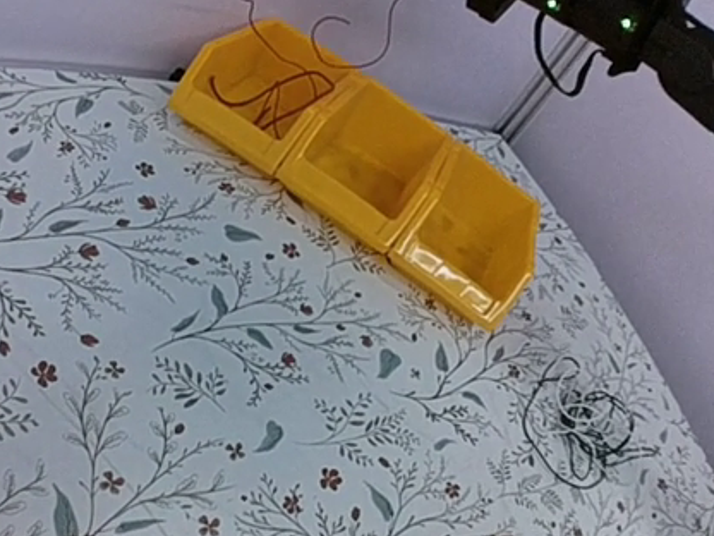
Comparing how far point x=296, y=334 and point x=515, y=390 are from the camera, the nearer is point x=296, y=334.
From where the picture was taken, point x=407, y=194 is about 22.1 in away.
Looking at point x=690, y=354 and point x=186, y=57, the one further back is point x=690, y=354.
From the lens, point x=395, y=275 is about 21.5 in away.
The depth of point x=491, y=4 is 16.3 in.
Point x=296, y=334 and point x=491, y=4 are 11.7 in apart.
